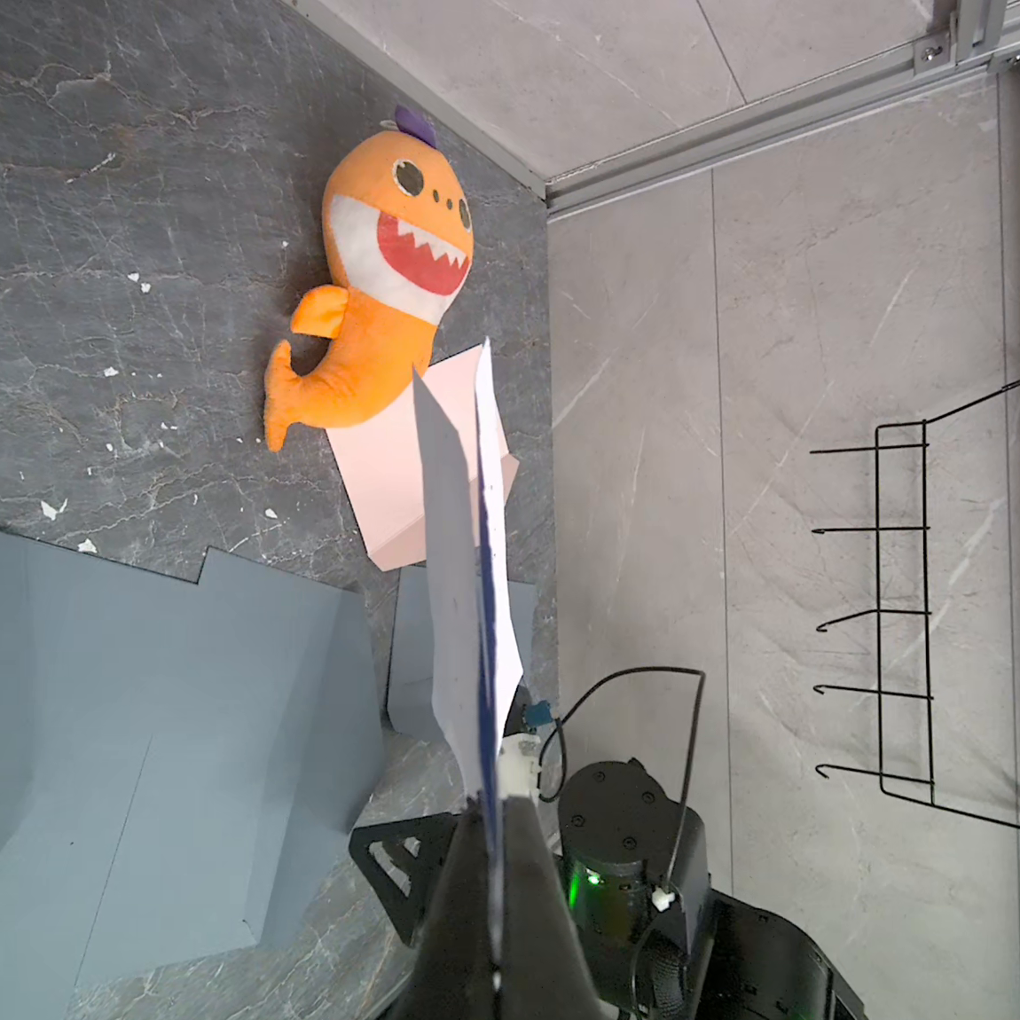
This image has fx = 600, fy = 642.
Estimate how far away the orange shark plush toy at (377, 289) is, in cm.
40.3
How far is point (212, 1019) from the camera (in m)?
0.364
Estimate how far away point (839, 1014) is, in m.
0.286
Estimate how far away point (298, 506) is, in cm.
42.1
